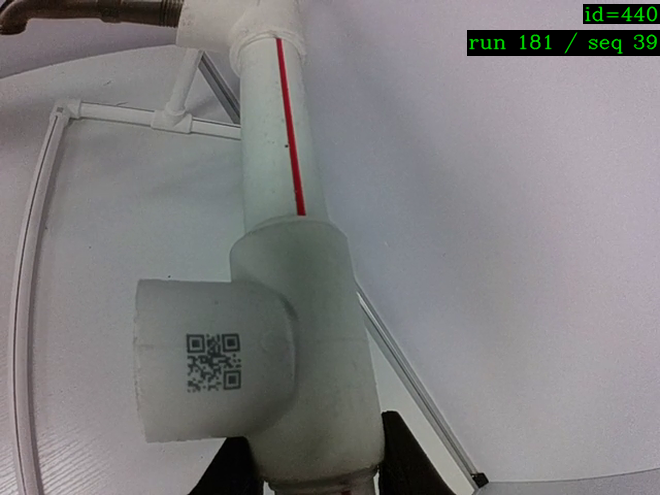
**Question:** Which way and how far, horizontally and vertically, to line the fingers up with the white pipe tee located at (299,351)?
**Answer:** 0.7 cm left and 3.8 cm up, roughly.

